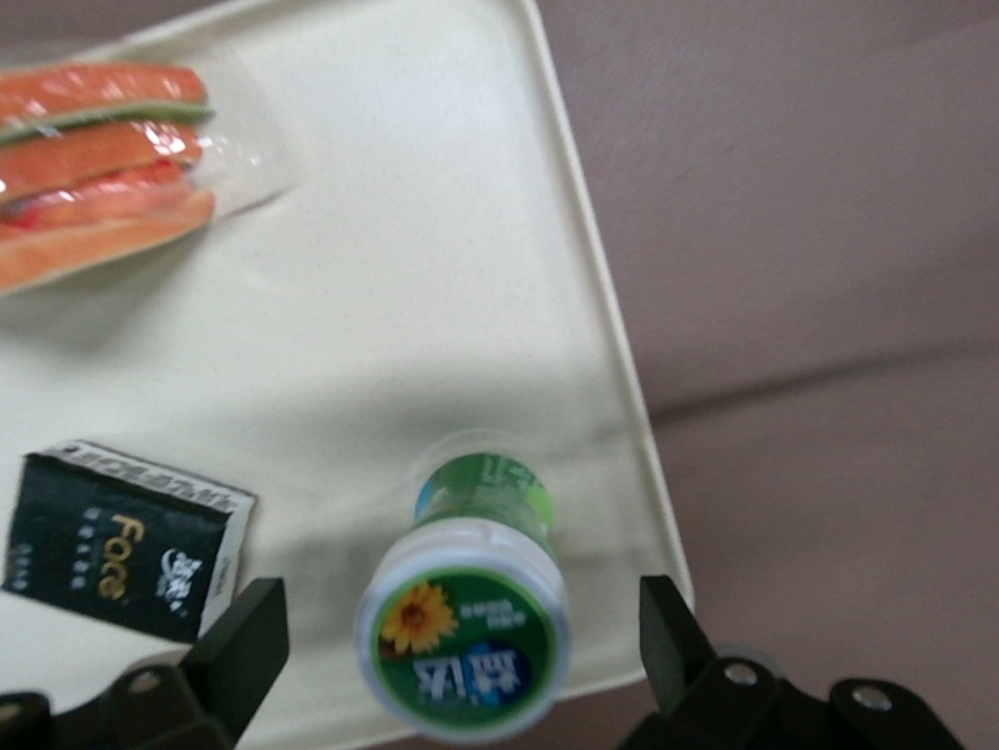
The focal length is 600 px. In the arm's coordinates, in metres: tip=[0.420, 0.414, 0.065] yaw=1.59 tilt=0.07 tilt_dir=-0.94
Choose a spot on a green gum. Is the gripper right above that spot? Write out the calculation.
Green gum: pixel (464, 624)
Going straight down, the gripper lands at: (468, 582)
Error right in the picture ≈ 0.000 m
Error up in the picture ≈ -0.004 m
Picture right, in the arm's axes = (cos(yaw), sin(yaw)) = (cos(1.59), sin(1.59)) = (-0.019, 1.000)
Picture up, in the arm's axes = (-sin(yaw), cos(yaw)) = (-1.000, -0.019)
Move = error right × picture right + error up × picture up = 0.000 × (-0.019, 1.000) + (-0.004) × (-1.000, -0.019) = (0.004, 0.000) m
Goal = tip + move = (0.420, 0.414) + (0.004, 0.000) = (0.424, 0.414) m
Length of the move = √(0.004² + 0.000²) = 0.004 m
Lined up (within 0.02 m)? 0.004 < 0.02, so yes
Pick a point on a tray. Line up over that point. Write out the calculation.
Tray: pixel (439, 299)
Going straight down, the gripper lands at: (468, 582)
Error right in the picture ≈ -0.017 m
Error up in the picture ≈ 0.070 m
Picture right, in the arm's axes = (cos(yaw), sin(yaw)) = (cos(1.59), sin(1.59)) = (-0.019, 1.000)
Picture up, in the arm's axes = (-sin(yaw), cos(yaw)) = (-1.000, -0.019)
Move = error right × picture right + error up × picture up = -0.017 × (-0.019, 1.000) + 0.070 × (-1.000, -0.019) = (-0.070, -0.018) m
Goal = tip + move = (0.420, 0.414) + (-0.070, -0.018) = (0.350, 0.396) m
Length of the move = √((-0.070)² + (-0.018)²) = 0.072 m
Lined up before the move (within 0.02 m)? 0.072 ≥ 0.02, so no
